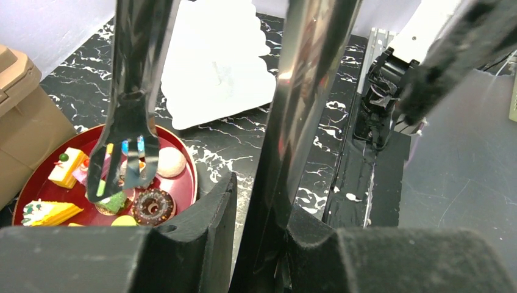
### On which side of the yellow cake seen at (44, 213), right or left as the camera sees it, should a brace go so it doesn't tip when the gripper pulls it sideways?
Right.

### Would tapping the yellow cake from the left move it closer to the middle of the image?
Yes.

